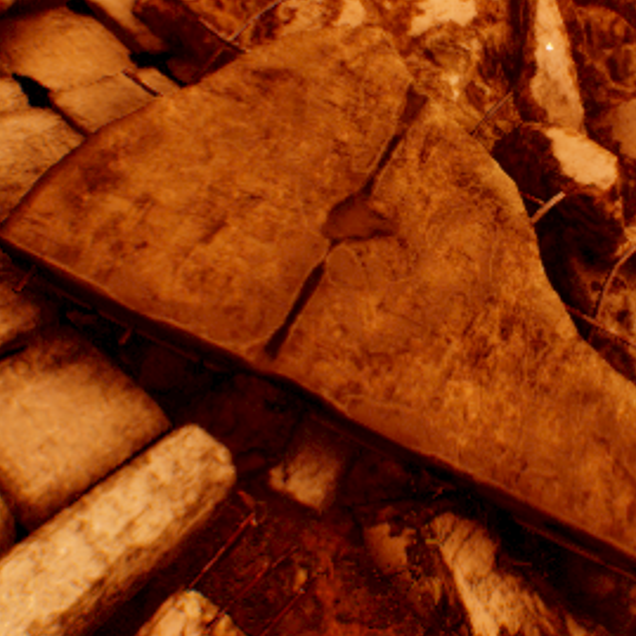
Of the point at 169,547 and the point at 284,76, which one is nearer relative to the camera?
the point at 169,547

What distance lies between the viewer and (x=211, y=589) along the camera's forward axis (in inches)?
147

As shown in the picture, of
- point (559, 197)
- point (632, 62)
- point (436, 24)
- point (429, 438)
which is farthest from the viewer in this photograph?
point (632, 62)

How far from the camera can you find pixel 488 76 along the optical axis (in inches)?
238

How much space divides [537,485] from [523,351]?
0.65 metres

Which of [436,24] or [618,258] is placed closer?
[618,258]

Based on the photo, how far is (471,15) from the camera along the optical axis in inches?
241

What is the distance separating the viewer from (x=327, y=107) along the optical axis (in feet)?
13.6

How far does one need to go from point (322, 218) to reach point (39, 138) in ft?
6.99

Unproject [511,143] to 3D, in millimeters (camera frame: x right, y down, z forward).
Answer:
(1439, -1301, 5386)

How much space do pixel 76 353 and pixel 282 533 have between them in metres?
1.31

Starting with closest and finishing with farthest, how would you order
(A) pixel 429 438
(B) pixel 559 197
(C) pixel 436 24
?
1. (A) pixel 429 438
2. (B) pixel 559 197
3. (C) pixel 436 24

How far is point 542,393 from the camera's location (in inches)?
150

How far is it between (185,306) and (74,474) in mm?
811

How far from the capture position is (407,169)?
4.14m

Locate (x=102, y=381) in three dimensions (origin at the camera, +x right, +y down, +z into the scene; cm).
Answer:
(-96, 26, 403)

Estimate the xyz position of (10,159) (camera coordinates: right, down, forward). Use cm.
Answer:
(-177, -99, 494)

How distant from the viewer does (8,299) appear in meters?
4.09

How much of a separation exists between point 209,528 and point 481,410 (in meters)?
1.35

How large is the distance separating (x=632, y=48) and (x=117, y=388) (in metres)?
5.68

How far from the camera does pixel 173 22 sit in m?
5.79

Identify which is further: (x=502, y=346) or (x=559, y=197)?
(x=559, y=197)

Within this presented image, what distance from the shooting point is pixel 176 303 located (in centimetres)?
375
